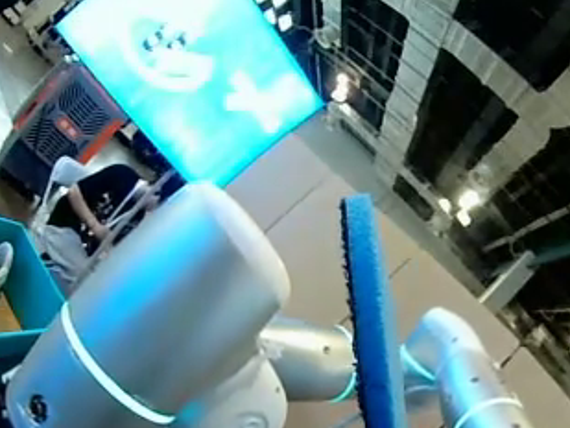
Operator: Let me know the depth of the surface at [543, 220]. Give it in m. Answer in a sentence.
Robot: The distance between the lens and the surface at [543, 220] is 6.46 m.
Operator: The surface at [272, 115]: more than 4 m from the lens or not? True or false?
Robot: false
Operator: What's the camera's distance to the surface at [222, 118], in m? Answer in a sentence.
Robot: From where the picture was taken, the surface at [222, 118] is about 1.53 m away.
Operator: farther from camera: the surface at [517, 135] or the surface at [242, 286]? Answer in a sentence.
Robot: As for the surface at [517, 135] and the surface at [242, 286], the farther away is the surface at [517, 135].
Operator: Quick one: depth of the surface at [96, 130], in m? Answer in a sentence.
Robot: By my estimate, the surface at [96, 130] is 2.91 m from the camera.
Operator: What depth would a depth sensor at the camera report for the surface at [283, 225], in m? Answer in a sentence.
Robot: The surface at [283, 225] lies at roughly 2.47 m from the camera.
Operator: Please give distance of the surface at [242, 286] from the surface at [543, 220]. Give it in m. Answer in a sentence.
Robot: The surface at [242, 286] and the surface at [543, 220] are 8.00 m apart.
